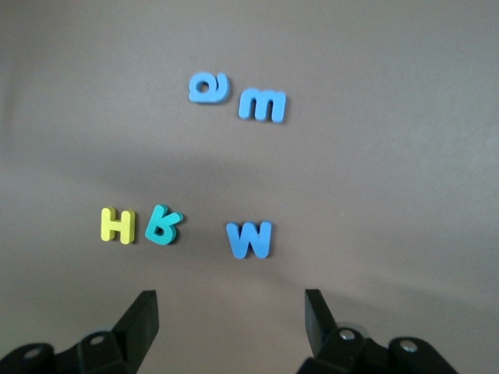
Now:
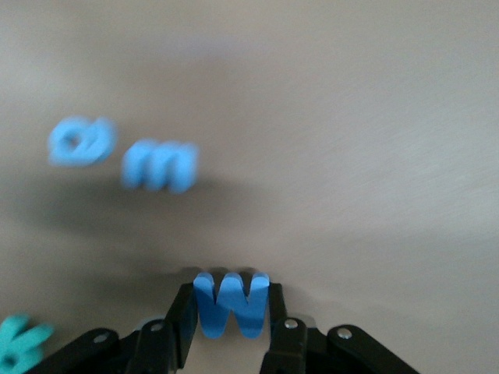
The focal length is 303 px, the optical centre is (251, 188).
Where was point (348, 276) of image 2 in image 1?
[386, 188]
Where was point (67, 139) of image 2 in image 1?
[199, 85]
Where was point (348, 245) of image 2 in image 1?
[388, 166]
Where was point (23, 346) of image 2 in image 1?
[167, 222]
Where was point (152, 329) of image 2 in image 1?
on the gripper
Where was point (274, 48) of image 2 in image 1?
[347, 24]
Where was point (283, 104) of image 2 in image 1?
[351, 66]
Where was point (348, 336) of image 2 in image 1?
on the gripper
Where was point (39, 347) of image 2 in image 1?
[174, 224]
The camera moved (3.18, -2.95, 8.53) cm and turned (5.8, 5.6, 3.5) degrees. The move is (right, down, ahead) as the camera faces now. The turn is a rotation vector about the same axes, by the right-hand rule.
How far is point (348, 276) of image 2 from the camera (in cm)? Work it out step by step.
Same point in image 1: (386, 188)
Lens distortion: small
Corrected for the turn = (386, 188) rotated by (-5.8, -5.6, -3.5) degrees = (353, 211)
Parallax in y = 211 - 276 = -65 px
Pixels from centre = 211 - 188 = 23 px
Depth = (focal length * move down - pixels from centre * move ahead) / parallax = (303 * (-2.95) - 23 * 8.53) / (-65) = (-893.85 - 196.19) / (-65) = -1090.04 / (-65) = 16.8 cm
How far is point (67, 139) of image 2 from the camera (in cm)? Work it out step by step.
Same point in image 1: (199, 85)
Lens distortion: small
Corrected for the turn = (199, 85) rotated by (-5.8, -5.6, -3.5) degrees = (165, 120)
Parallax in x = 165 - 67 = 98 px
Pixels from centre = 165 - 251 = -86 px
Depth = (focal length * move right - pixels from centre * move ahead) / parallax = (303 * 3.18 - (-86) * 8.53) / 98 = (963.54 - (-733.58)) / 98 = 1697.12 / 98 = 17.3 cm
